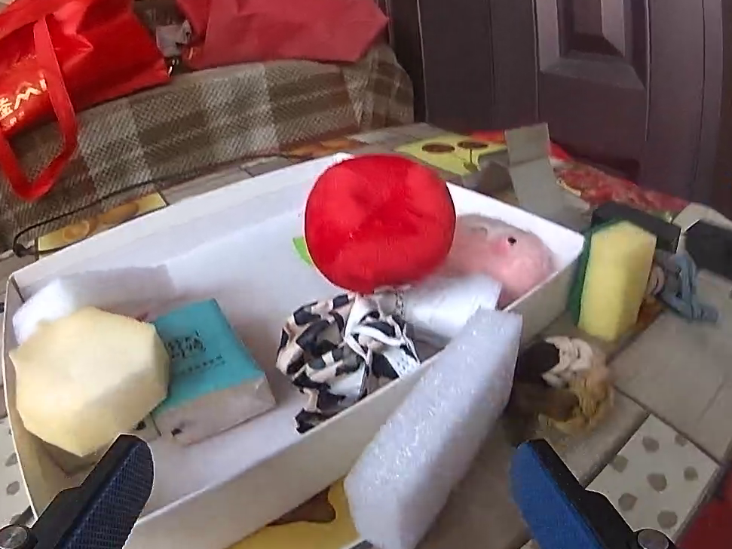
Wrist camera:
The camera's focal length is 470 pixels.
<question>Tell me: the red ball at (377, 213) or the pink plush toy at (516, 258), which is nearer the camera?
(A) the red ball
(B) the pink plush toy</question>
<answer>(A)</answer>
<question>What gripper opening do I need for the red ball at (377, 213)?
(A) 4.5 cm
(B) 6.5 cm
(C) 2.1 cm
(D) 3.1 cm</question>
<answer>(B)</answer>
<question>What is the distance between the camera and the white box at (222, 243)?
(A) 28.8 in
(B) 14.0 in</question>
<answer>(B)</answer>
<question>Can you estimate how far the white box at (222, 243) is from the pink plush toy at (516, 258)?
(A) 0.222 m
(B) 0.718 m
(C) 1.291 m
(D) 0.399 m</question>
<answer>(A)</answer>
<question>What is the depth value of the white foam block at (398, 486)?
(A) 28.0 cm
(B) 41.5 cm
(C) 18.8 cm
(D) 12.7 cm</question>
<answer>(D)</answer>
